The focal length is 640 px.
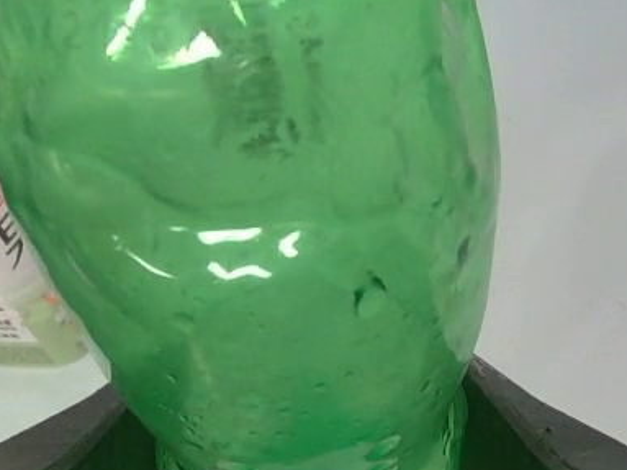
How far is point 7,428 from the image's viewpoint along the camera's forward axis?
33.5cm

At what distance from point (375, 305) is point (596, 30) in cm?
53.4

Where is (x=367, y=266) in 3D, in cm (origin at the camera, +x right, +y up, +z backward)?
(0.6, -0.3, -6.9)

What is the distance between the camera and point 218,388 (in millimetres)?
72

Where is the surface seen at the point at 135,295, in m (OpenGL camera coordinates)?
(-0.018, -0.006, -0.065)

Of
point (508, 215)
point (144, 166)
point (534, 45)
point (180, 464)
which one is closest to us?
point (144, 166)

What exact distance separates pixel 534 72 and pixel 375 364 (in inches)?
18.59

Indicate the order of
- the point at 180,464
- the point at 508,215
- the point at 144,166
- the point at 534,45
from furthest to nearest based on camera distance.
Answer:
the point at 534,45, the point at 508,215, the point at 180,464, the point at 144,166

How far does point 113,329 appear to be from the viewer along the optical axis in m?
0.069

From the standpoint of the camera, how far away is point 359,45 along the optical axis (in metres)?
0.063

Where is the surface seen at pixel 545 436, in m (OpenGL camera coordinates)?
(0.034, -0.029, -0.090)

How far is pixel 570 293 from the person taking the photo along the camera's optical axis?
391 mm

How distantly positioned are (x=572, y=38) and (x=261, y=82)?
0.522 metres

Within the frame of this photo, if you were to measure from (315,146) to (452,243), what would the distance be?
2.1 cm

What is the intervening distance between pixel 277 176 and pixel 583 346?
356 mm

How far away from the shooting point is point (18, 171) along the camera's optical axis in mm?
66

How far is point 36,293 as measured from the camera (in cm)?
29.2

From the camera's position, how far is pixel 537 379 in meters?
0.360

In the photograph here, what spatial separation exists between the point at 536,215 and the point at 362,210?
15.07 inches

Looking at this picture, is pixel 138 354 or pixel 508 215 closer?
pixel 138 354

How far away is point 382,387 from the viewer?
77mm

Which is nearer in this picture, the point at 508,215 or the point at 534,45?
the point at 508,215
